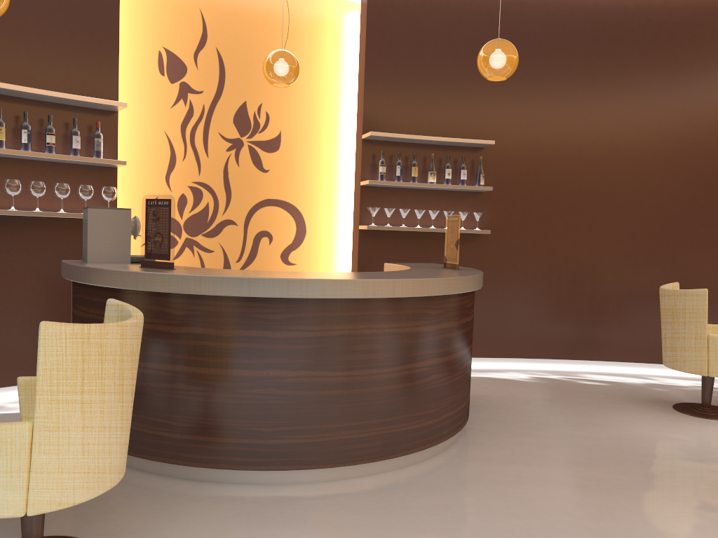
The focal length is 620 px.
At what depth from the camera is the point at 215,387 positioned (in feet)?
10.5

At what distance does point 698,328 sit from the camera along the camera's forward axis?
4704mm

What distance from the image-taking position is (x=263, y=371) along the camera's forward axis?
320 cm

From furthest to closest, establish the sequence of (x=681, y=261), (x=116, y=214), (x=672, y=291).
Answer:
(x=681, y=261), (x=672, y=291), (x=116, y=214)

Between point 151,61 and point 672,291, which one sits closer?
point 672,291

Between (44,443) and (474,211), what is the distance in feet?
16.1

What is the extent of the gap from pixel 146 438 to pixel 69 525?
24.9 inches

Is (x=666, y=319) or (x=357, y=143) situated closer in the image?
(x=666, y=319)

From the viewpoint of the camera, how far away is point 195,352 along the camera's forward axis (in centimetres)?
321

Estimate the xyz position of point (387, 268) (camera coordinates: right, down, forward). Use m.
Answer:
(0.23, 0.00, 5.06)

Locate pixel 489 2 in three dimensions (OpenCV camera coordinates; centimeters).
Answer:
(129, -265, 618)

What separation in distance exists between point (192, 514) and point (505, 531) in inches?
57.2

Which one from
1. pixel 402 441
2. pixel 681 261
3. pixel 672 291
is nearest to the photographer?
pixel 402 441

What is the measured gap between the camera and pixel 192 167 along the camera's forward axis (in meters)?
6.04

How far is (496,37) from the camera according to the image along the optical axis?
20.4 ft

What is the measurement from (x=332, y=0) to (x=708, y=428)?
529cm

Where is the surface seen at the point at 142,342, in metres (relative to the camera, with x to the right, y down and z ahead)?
(-1.15, 0.39, 3.30)

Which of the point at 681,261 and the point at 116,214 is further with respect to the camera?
the point at 681,261

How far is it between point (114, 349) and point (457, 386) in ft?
7.54

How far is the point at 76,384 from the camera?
6.90ft

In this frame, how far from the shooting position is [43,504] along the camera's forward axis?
2109 millimetres

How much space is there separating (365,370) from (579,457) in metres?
1.55

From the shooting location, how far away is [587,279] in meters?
6.41
